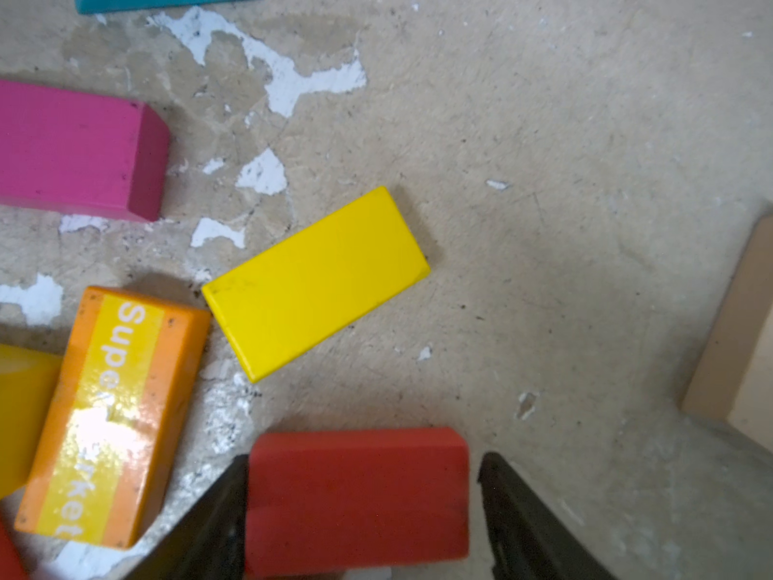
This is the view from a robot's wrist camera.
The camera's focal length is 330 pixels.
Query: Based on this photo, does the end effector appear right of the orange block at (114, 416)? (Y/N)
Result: Y
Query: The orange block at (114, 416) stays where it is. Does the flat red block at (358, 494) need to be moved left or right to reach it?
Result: Left
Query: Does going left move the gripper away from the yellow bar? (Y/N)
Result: N
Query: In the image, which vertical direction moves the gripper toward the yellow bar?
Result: Up
